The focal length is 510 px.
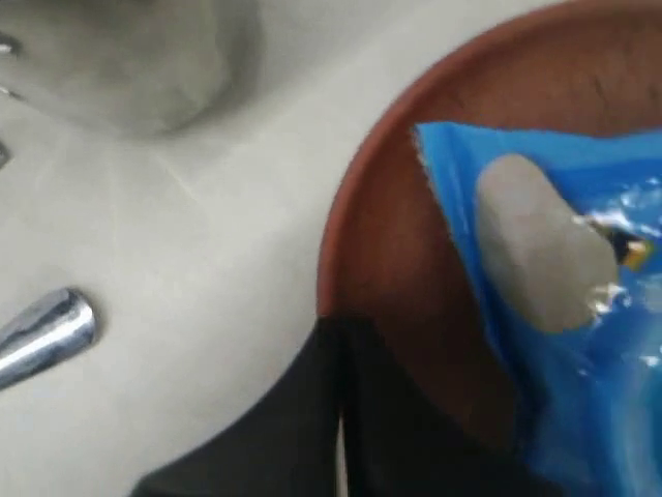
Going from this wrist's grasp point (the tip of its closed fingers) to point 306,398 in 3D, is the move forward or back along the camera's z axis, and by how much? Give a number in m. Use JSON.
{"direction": "back", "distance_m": 0.038}

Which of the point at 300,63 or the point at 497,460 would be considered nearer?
the point at 497,460

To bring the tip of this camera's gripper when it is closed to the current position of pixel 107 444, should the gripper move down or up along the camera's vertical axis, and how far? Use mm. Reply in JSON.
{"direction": "down", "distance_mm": 26}

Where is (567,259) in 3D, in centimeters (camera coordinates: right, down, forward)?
(5.1, 0.7, 11.0)

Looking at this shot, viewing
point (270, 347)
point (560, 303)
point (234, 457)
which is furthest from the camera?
point (270, 347)

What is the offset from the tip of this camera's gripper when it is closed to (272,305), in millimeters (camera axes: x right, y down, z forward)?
(-18, -12, 21)

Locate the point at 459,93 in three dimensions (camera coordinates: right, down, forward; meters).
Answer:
(0.032, -0.033, 0.125)

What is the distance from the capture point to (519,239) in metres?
0.112

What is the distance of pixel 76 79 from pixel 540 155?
10.0 cm

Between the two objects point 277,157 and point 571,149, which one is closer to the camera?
point 571,149

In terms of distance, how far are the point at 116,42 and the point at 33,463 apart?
118mm

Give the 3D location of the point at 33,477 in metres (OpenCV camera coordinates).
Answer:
(-0.082, 0.069, 0.142)

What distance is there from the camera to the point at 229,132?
0.142m

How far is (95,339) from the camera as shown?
142mm

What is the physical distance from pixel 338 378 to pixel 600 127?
9.0cm

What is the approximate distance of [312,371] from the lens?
0.091 m

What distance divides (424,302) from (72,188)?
10.1 centimetres

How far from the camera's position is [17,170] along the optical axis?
14.3cm

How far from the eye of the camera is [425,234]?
0.130m

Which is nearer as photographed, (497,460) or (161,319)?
(497,460)

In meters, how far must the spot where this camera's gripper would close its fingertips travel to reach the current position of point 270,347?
0.028

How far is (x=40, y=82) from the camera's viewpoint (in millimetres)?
94

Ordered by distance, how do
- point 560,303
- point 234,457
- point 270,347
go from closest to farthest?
point 234,457 → point 560,303 → point 270,347

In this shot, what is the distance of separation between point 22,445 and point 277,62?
127 millimetres

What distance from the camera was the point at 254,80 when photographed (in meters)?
0.142

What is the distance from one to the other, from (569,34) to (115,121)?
4.35 inches

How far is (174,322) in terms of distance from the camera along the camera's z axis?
142 mm
